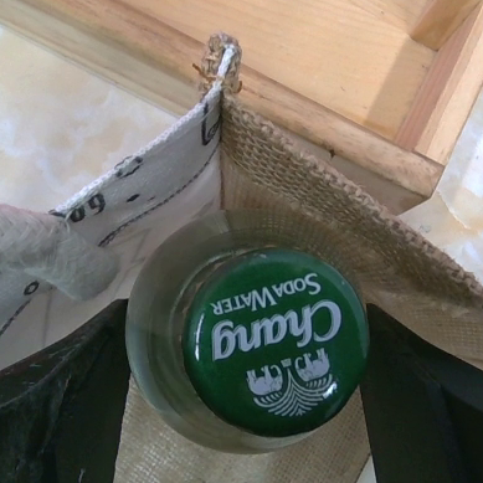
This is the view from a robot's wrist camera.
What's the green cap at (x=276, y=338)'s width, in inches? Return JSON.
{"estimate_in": 1.4}
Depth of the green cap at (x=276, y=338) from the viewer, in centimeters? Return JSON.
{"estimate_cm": 8.8}
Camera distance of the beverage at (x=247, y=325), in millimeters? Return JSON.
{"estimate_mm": 87}
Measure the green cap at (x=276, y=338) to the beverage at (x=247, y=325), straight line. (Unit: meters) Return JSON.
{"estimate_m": 0.006}
